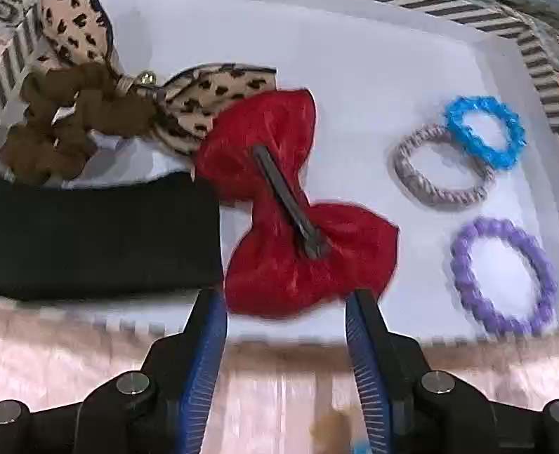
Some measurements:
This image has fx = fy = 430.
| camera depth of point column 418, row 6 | 10.2 inches |
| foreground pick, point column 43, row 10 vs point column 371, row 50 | point column 43, row 10 |
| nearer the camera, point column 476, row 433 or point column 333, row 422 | point column 476, row 433 |
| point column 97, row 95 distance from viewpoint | 6.9 inches |
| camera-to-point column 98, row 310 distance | 6.5 inches |
